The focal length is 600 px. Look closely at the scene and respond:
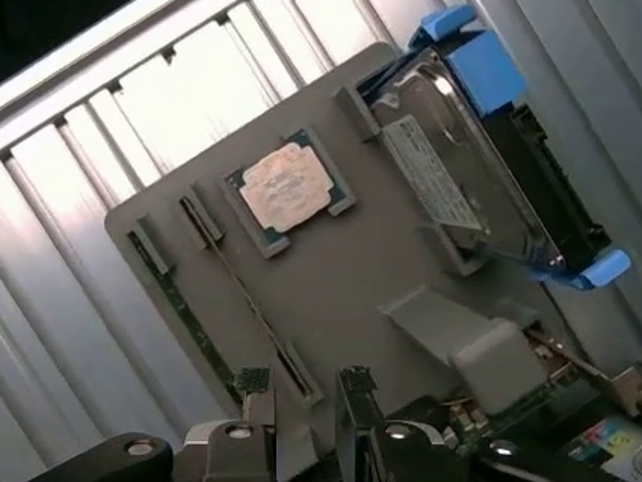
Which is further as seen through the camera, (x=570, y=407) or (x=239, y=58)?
(x=570, y=407)

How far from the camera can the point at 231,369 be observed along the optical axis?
0.365m

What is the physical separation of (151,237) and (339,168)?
0.119m

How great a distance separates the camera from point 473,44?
21.5 centimetres

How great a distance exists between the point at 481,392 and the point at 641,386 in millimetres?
80

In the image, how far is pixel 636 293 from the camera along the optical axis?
0.398 metres

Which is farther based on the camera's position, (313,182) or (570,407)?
(570,407)

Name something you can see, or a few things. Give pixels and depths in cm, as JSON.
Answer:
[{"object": "tray", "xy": [366, 302], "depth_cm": 37.0}]

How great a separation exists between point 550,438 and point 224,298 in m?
0.215

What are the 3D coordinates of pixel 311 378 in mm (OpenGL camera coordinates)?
(-6, -83, -368)

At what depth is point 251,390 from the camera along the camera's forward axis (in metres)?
0.137

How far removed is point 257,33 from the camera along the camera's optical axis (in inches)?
14.16

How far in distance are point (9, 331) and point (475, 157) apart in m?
0.293

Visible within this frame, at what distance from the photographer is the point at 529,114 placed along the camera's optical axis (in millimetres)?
224

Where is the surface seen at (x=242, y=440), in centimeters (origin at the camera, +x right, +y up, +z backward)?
(-1.4, -3.5, -10.7)

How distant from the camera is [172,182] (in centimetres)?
35.5

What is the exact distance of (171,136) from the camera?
35.9 cm
